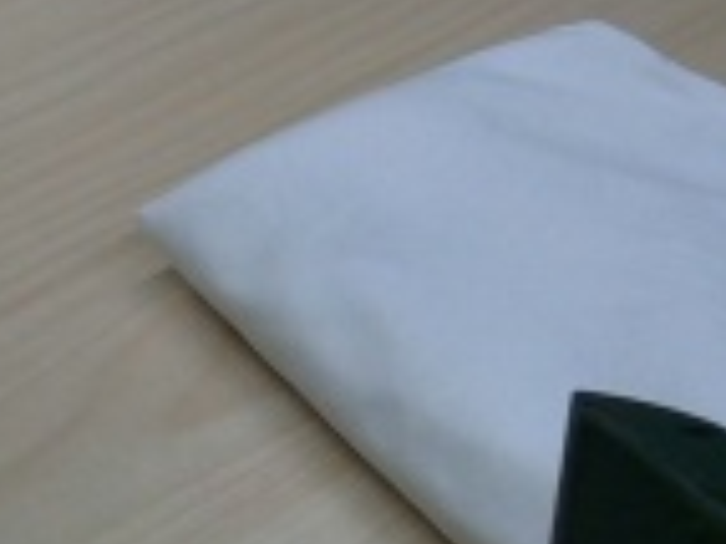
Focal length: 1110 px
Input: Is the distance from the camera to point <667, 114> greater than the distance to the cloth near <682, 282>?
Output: Yes
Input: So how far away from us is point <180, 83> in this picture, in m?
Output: 0.331 meters
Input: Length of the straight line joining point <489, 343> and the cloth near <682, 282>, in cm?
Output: 4.5 centimeters
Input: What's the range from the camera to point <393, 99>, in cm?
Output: 28.0 centimeters
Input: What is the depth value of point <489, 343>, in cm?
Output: 23.2 centimeters
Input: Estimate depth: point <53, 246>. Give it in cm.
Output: 27.3 centimeters
